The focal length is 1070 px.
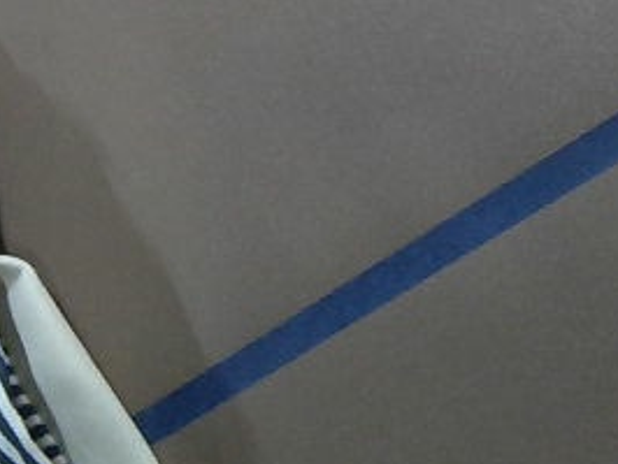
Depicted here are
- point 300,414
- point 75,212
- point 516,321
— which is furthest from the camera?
point 75,212

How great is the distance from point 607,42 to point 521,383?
8.2 centimetres

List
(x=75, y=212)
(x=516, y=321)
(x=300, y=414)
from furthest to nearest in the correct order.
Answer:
(x=75, y=212), (x=300, y=414), (x=516, y=321)

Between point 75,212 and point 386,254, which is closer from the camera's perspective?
point 386,254

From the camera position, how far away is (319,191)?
0.280 m

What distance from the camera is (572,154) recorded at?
253 millimetres

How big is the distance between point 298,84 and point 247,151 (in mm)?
23

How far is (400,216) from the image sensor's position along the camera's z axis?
0.269m

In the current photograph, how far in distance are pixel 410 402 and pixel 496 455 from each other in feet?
0.077

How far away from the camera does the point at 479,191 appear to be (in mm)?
261

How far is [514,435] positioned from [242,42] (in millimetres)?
128

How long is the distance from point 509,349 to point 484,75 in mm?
67

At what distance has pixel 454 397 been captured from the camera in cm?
25.7

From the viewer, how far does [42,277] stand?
1.045 feet

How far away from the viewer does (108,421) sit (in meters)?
0.290

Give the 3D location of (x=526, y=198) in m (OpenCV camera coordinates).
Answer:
(0.051, -0.008, 0.256)

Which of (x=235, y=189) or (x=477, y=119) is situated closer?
(x=477, y=119)

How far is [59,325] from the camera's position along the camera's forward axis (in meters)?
0.299

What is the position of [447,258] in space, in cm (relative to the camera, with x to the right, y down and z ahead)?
(3.3, 0.6, 26.3)

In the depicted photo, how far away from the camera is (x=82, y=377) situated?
293mm

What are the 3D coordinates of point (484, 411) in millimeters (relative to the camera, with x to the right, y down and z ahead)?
(40, 41, 253)

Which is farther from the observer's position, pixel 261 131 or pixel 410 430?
pixel 261 131

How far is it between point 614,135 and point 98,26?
0.159 metres
